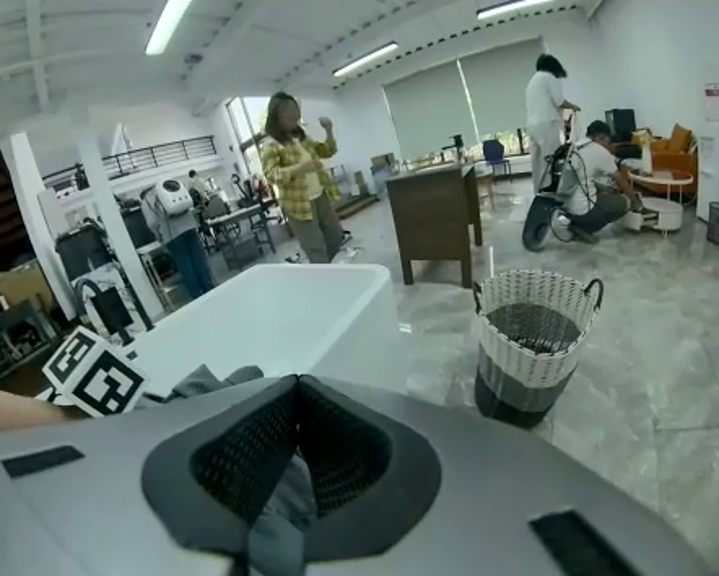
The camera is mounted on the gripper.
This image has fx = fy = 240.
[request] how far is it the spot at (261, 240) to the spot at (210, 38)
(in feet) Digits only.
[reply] 9.7
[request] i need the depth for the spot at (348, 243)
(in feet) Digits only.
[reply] 10.1
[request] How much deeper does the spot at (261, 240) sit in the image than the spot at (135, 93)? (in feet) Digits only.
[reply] 6.9
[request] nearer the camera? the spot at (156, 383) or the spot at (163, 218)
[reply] spot at (156, 383)
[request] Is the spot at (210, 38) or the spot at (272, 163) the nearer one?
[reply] spot at (272, 163)
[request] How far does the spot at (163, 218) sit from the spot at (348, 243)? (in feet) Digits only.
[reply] 7.0
